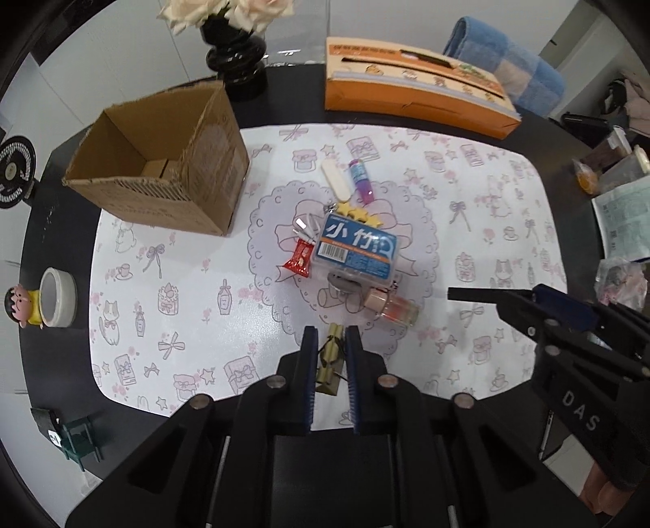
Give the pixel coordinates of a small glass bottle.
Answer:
(390, 307)

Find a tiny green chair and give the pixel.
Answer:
(81, 439)

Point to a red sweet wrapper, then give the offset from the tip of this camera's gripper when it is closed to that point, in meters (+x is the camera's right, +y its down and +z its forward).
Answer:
[299, 258], offset (-0.033, -0.046, 0.132)

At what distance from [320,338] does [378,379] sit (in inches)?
7.46

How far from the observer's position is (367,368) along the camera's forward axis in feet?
0.297

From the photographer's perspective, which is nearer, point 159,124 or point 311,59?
point 159,124

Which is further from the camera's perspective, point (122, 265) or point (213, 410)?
point (122, 265)

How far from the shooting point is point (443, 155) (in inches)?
12.63

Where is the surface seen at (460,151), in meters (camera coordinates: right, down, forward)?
(0.205, -0.185, 0.326)

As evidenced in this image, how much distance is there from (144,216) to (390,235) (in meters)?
0.284

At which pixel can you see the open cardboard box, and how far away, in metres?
(163,163), 0.286 metres

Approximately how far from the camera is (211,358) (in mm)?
250

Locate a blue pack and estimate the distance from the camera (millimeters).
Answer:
(356, 248), 240 millimeters

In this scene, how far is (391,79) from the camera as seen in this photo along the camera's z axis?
262 millimetres

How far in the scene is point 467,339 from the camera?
273 mm

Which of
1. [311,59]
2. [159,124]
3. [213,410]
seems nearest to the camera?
[213,410]

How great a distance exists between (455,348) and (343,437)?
0.568 ft

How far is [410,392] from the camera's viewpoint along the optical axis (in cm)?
7.2

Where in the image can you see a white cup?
(59, 297)

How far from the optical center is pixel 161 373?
239mm

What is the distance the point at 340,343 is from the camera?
0.119 metres

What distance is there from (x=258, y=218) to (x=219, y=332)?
0.140 metres

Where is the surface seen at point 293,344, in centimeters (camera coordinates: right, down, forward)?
(-4.0, 8.2, 26.0)
